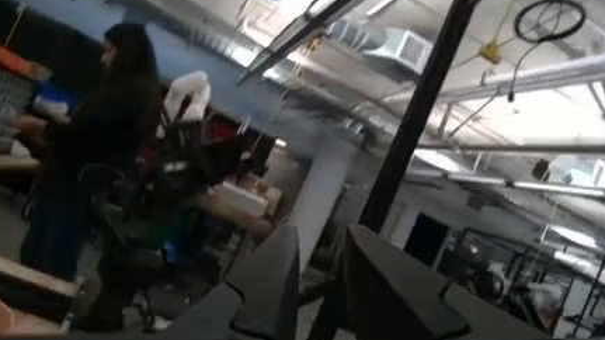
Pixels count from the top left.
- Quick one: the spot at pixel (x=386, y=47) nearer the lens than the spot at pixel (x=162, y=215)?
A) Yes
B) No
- B
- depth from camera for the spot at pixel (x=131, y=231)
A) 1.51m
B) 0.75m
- B
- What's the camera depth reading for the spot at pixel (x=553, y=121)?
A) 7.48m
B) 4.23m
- B
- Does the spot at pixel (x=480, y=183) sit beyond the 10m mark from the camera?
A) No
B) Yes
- A
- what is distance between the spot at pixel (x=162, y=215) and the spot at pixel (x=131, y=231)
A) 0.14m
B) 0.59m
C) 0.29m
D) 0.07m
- D
